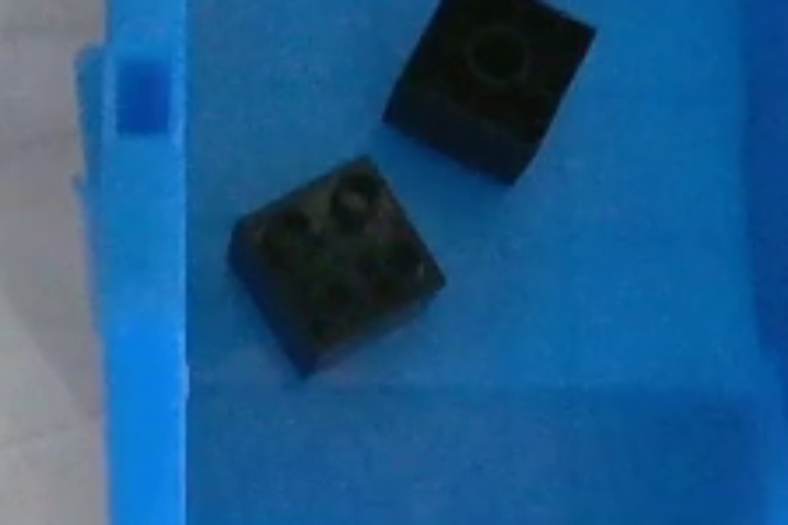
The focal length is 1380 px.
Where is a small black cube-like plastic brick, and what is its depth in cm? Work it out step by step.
Pixel: (499, 54)
Edges: (420, 40), (558, 109)
Size in pixels = sqrt((558 - 420)**2 + (109 - 40)**2) = 154 px
Physical size ~ 3.2 cm
Distance = focal length * physical size / size in pixels = 1380 * 3.2 / 154 = 28.7 cm
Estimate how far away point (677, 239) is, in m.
0.30
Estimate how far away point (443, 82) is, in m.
0.28
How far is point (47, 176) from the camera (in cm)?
29.3
